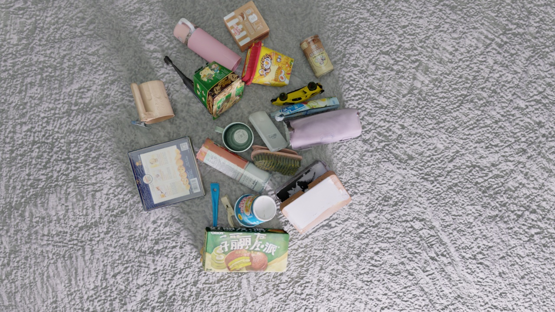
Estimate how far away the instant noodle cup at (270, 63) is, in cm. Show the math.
Edges: (244, 63), (293, 63)
Physical size parallel to the image plane ≈ 13.7 cm
Size in pixels = 293 − 244 = 49 px
Focal length ≈ 400 px
Depth = focal length × physical size / size in pixels = 400 × 13.7 / 49 = 111.8 cm
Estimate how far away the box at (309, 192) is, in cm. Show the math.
Edges: (284, 215), (338, 177)
Physical size parallel to the image plane ≈ 18.5 cm
Size in pixels = √((338 − 284)² + (215 − 177)²) = 66 px
Depth = focal length × physical size / size in pixels = 400 × 18.5 / 66 = 112.1 cm
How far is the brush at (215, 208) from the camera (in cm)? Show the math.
Edges: (214, 182), (202, 261)
Physical size parallel to the image plane ≈ 23.6 cm
Size in pixels = √((214 − 202)² + (261 − 182)²) = 80 px
Depth = focal length × physical size / size in pixels = 400 × 23.6 / 80 = 118.0 cm
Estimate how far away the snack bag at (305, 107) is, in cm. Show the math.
Edges: (271, 116), (338, 101)
Physical size parallel to the image plane ≈ 19.6 cm
Size in pixels = √((338 − 271)² + (116 − 101)²) = 69 px
Depth = focal length × physical size / size in pixels = 400 × 19.6 / 69 = 113.6 cm
